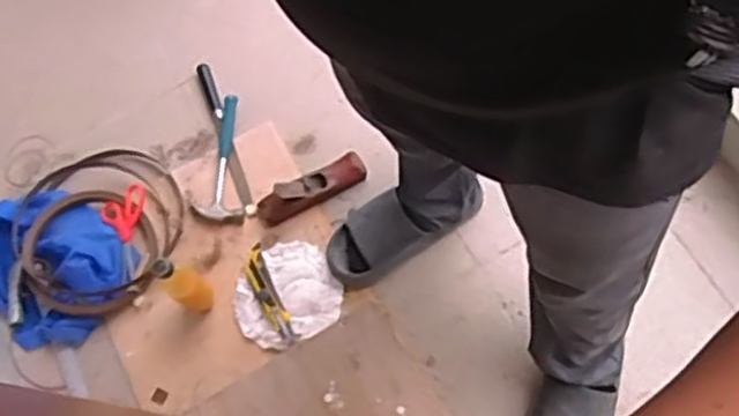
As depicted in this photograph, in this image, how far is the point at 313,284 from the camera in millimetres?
1268

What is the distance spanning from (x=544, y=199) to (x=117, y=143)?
97.4 cm

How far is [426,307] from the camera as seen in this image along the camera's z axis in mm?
1258

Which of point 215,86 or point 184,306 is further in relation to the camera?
point 215,86

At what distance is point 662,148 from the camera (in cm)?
54.2

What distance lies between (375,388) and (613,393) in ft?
1.33

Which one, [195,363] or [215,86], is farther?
[215,86]

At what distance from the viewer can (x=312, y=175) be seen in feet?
4.35

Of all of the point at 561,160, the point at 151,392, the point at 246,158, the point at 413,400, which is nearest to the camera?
the point at 561,160

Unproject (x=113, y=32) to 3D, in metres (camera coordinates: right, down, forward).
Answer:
(-0.483, -0.330, 1.488)

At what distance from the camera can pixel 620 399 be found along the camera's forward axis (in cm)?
114.9

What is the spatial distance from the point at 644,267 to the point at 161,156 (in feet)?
2.84

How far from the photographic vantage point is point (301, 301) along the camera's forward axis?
1.25 m

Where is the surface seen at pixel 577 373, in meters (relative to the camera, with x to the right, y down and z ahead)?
(0.289, 0.230, 1.095)

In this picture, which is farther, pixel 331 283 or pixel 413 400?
pixel 331 283

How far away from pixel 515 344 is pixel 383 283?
0.749 ft

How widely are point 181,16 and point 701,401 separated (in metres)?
1.37

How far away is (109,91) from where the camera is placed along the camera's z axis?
1453mm

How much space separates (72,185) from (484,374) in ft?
2.49

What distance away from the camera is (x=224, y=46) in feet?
4.76

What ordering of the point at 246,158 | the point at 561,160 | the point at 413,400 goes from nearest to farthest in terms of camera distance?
the point at 561,160 → the point at 413,400 → the point at 246,158

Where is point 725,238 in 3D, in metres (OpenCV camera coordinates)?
(0.571, 0.049, 1.264)

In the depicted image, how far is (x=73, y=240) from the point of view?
130.0 centimetres
